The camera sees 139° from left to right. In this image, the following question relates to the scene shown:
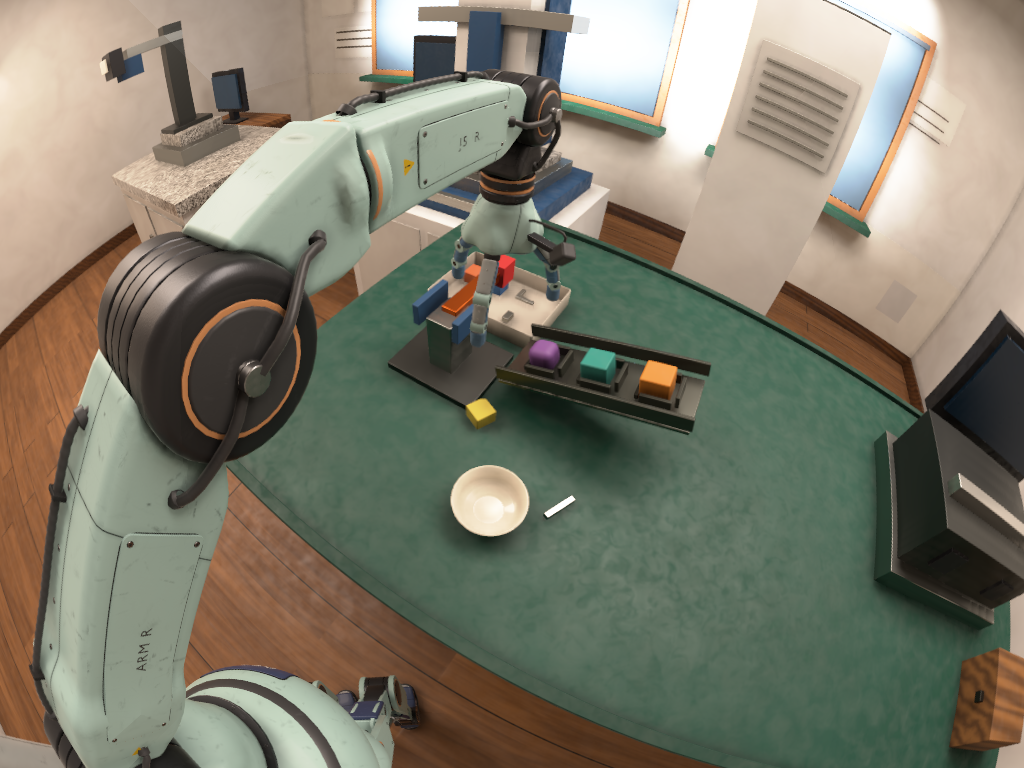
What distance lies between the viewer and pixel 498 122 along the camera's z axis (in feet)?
0.967

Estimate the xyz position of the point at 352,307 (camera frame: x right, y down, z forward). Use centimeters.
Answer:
(-41.4, -19.8, 103.1)

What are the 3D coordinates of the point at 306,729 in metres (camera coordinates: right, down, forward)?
(-0.245, 0.413, 0.343)

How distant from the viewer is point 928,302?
204.4 centimetres

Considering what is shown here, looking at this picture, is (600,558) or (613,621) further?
(600,558)

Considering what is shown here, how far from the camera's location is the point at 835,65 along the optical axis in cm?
79.9

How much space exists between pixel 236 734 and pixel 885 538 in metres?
1.230

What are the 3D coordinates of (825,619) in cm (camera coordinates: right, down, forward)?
(63.4, 47.6, 59.4)

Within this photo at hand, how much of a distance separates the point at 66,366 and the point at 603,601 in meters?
3.370

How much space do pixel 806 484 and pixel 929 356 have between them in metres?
2.869

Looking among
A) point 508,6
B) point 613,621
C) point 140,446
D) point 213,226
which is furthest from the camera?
point 508,6

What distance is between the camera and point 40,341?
1.803 metres

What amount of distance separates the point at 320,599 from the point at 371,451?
88.6cm

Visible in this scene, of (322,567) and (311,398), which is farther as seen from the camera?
(322,567)

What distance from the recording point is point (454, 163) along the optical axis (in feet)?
0.897

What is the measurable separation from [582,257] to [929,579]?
1.347 metres

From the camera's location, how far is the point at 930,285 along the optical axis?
1.968 metres

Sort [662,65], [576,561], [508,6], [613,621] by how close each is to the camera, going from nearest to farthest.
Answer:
1. [613,621]
2. [576,561]
3. [508,6]
4. [662,65]

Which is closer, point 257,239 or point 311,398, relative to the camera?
point 257,239

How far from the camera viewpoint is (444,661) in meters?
1.174

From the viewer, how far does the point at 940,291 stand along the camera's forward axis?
193.0 cm

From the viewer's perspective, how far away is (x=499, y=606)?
616 millimetres

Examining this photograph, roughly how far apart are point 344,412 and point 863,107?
5.889ft
